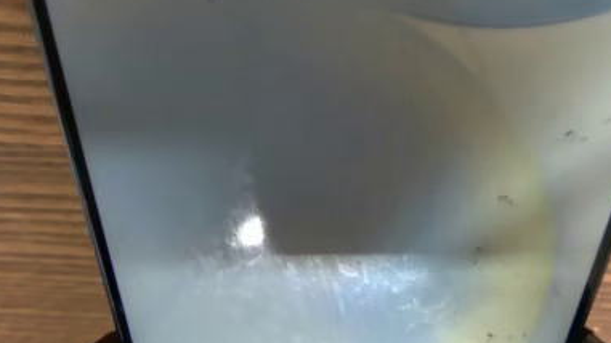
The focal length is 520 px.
I want the one farther from the camera, pixel [52, 173] or pixel [568, 50]. Answer in a sentence.
It would be pixel [52, 173].
I'm wondering how far pixel [323, 18] is from pixel [52, 173]. Tell me briefly.
Roughly 8.9 centimeters.
Is pixel [254, 32] less than 10 centimeters from the camera?
yes
Could you estimate how far pixel [188, 217] is from the camera? Tell me briefly.
7.6 centimeters from the camera.
Pixel [404, 188] from pixel [568, 50], distance? Tell me briefly.
Around 2.7 centimeters.
Please tell me the depth of pixel [323, 18] as seen from the camera. Tell me briefly.
6.1 centimeters or so.
What's the distance between pixel [254, 32] and pixel [311, 274]? Tell me briefly.
3.7 centimeters or so.
Please report the distance between the lens and pixel [404, 188]. Answer in a sentence.
Its depth is about 7.2 centimeters.
